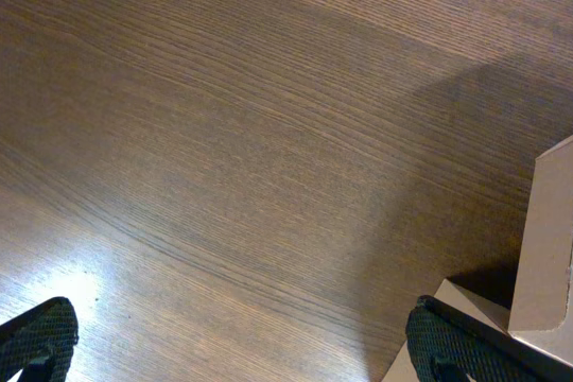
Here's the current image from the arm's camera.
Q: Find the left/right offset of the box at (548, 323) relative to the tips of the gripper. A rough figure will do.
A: 16 centimetres to the right
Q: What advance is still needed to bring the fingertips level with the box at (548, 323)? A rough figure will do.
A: ~6 centimetres
